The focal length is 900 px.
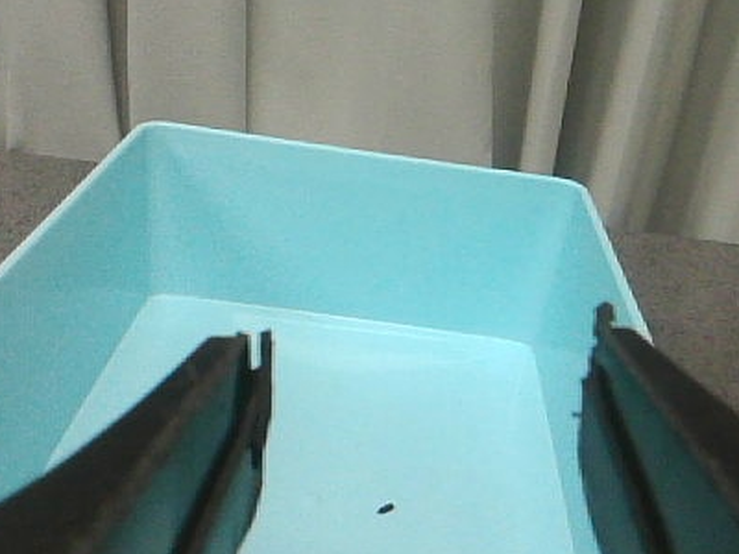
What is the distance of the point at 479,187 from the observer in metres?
0.483

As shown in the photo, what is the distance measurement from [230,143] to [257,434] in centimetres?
37.8

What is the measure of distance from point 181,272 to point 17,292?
174 millimetres

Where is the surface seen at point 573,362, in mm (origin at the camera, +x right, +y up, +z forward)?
(94, -39, 421)

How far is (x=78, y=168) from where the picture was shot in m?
0.672

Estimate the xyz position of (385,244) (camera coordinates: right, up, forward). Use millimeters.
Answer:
(9, 18, 501)

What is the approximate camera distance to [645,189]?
0.726 m

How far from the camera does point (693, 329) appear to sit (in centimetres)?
57.0

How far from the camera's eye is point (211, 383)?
10.3 cm

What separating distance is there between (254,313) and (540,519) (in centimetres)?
20.1

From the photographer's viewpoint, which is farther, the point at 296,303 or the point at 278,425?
the point at 296,303

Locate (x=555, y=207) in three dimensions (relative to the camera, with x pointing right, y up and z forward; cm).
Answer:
(10.0, 3.7, 48.3)

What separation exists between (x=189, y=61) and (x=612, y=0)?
314 millimetres

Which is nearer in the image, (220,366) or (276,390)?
(220,366)

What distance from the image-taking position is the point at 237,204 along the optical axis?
0.495m

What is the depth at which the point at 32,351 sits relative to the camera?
366mm

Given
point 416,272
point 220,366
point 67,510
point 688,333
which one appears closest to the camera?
point 67,510

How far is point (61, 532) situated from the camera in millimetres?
75

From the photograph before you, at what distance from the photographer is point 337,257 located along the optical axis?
50.7 cm

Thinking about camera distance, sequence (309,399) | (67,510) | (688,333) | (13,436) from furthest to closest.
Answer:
(688,333) > (309,399) > (13,436) > (67,510)

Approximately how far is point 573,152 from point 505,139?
2.46 inches

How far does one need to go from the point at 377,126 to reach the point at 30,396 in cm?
36.3

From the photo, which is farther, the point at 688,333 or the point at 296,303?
the point at 688,333
